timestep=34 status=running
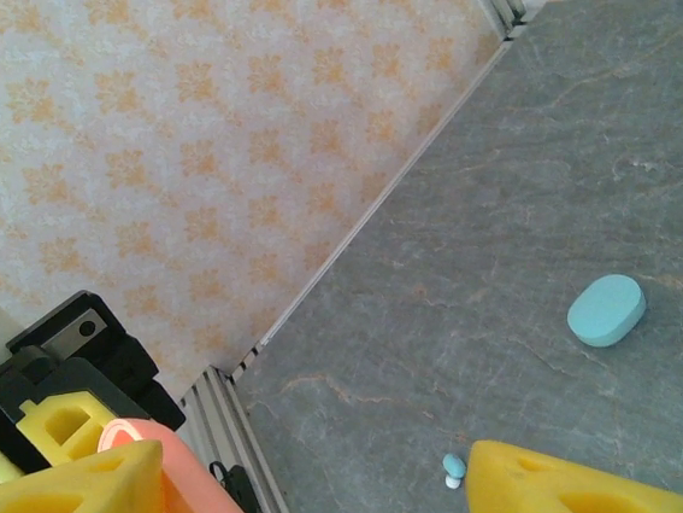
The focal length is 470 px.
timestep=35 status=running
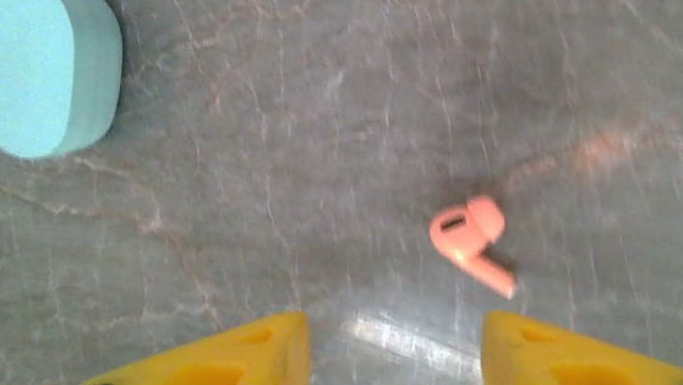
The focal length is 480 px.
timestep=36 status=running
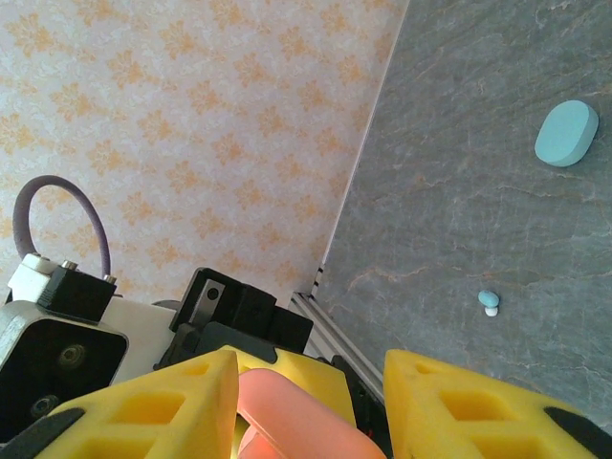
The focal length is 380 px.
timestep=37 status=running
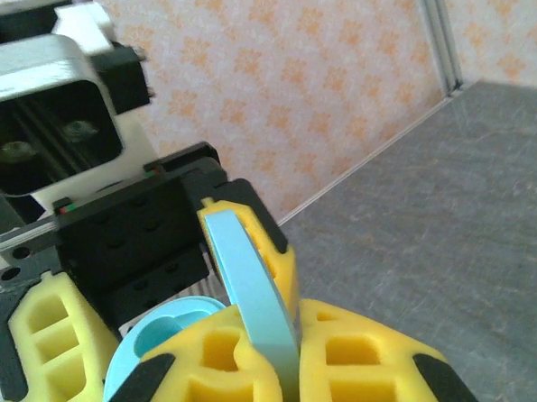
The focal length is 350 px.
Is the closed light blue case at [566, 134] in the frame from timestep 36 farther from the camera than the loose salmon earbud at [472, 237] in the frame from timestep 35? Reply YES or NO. YES
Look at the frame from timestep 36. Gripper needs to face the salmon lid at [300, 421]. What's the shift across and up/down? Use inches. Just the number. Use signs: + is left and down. [0.1, 0.5]
